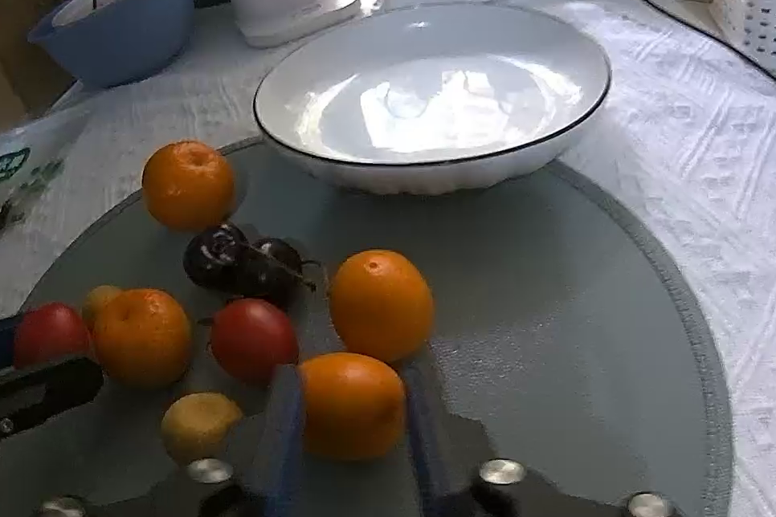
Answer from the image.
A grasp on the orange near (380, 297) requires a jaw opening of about three centimetres.
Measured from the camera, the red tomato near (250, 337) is fifteen centimetres away.
